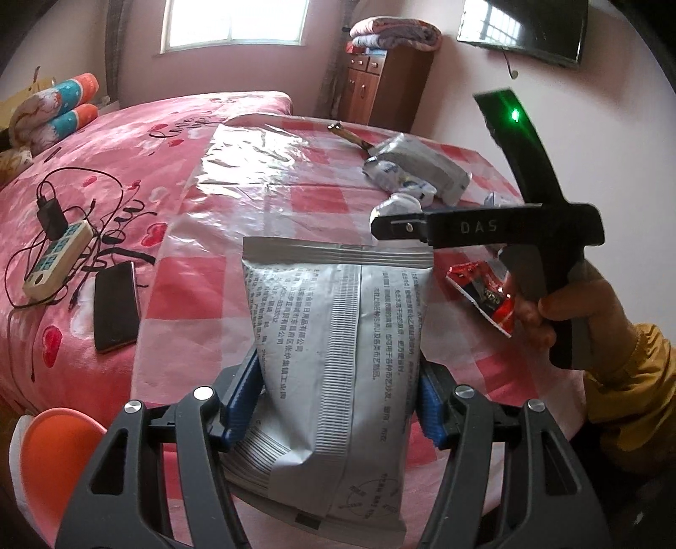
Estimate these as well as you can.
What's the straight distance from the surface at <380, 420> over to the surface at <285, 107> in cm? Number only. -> 129.9
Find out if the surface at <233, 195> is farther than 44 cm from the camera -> no
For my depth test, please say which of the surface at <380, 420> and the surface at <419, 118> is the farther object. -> surface at <419, 118>
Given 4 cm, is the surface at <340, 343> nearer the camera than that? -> no
